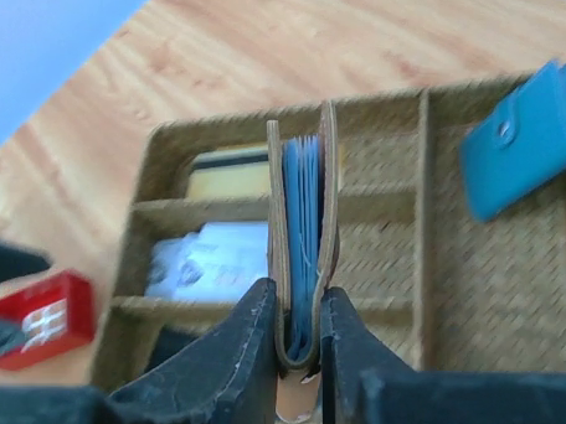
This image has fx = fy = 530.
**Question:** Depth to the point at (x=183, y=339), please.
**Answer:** 45.2 cm from the camera.

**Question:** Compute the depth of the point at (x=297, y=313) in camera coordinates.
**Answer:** Looks like 12.8 cm.

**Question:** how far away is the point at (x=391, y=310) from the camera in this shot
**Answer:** Depth: 35.5 cm.

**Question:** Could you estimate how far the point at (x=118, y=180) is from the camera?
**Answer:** Somewhere near 57.5 cm.

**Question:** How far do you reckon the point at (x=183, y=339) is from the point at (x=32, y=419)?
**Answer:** Looks like 43.4 cm.

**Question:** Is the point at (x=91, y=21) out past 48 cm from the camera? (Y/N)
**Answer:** Y

